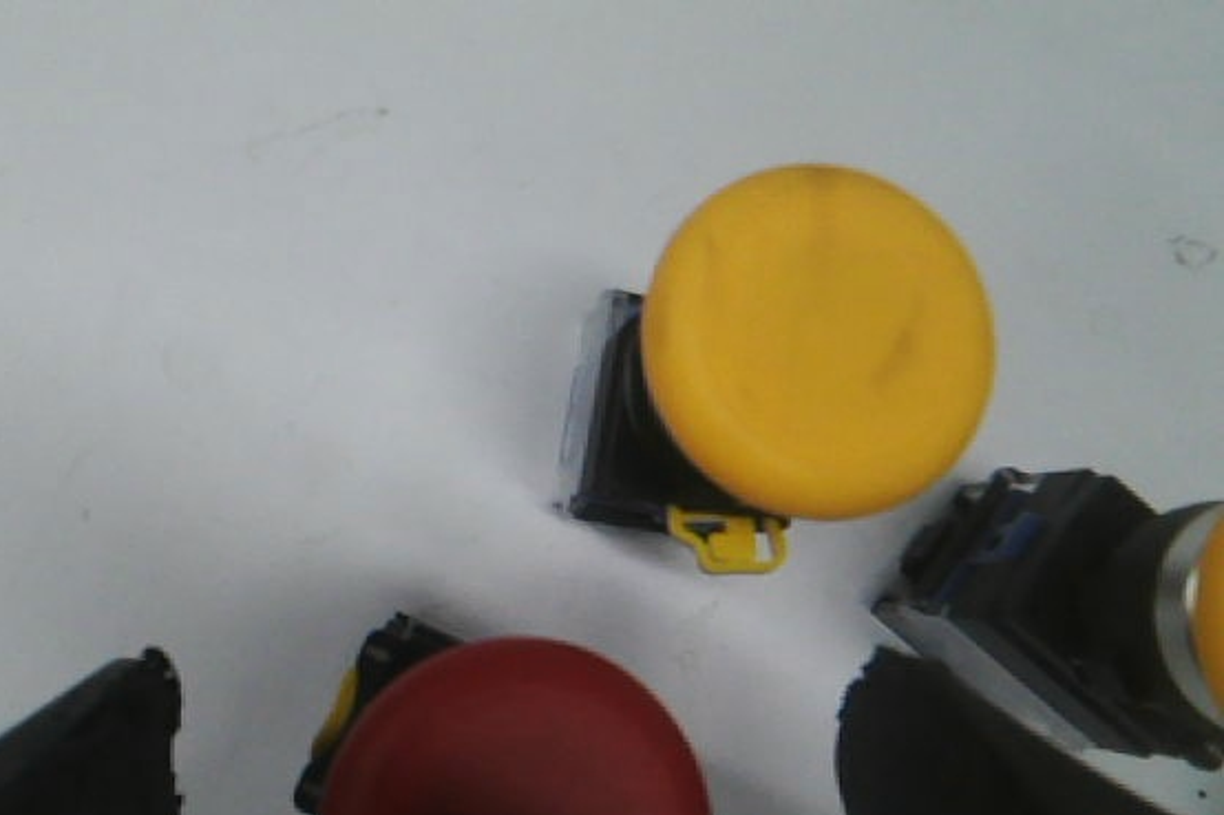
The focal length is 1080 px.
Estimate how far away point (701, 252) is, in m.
0.11
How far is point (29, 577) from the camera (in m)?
0.17
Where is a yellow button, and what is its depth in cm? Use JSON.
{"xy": [818, 325], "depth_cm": 11.3}
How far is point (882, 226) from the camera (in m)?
0.12
